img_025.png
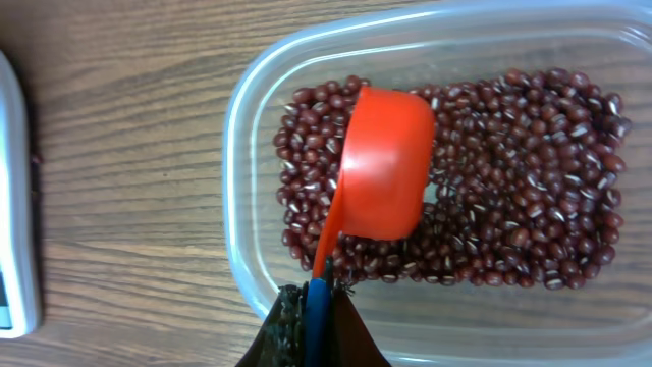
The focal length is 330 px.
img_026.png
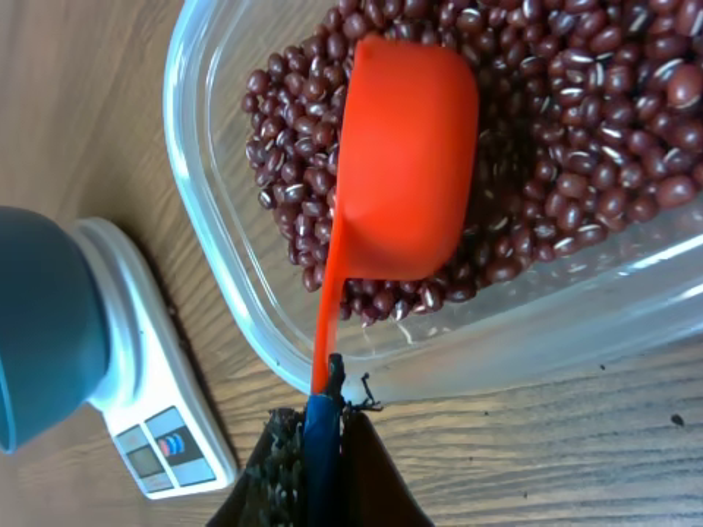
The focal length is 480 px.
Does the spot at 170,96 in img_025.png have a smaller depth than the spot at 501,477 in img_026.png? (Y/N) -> N
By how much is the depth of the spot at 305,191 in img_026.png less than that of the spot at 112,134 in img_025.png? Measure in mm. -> 73 mm
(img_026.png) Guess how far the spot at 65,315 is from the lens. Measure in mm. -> about 273 mm
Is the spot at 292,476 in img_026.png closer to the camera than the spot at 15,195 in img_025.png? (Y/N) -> Y
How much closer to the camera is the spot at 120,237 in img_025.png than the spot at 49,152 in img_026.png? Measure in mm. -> 207 mm
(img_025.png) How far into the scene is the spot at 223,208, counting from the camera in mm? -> about 202 mm
